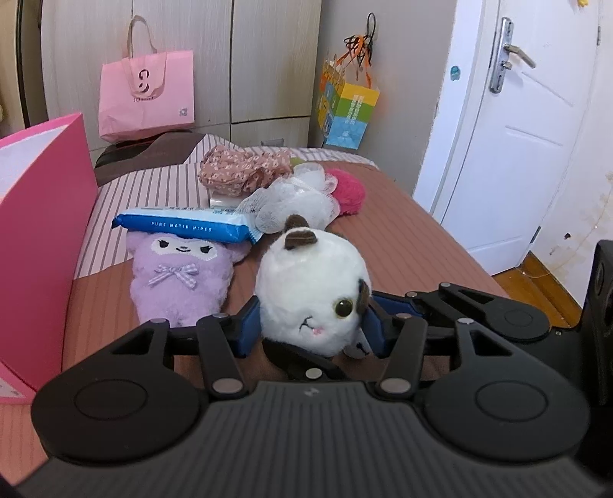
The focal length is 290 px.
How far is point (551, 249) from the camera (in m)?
1.059
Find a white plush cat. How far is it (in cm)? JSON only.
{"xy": [311, 280], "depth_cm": 13.2}
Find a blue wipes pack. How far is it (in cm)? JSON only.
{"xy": [220, 225], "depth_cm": 20.3}
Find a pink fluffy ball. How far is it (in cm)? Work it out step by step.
Pixel: (349, 192)
Edges: (343, 170), (353, 213)
Apparent span = sqrt((353 - 343)^2 + (213 - 170)^2) = 44 px
True span: about 4.7 cm
Depth = focal length * true span / apparent span = 290 * 4.7 / 44 = 31.0 cm
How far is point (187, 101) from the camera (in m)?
0.739
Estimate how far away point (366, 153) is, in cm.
84.1
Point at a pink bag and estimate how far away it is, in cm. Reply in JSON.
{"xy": [145, 92], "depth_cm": 67.9}
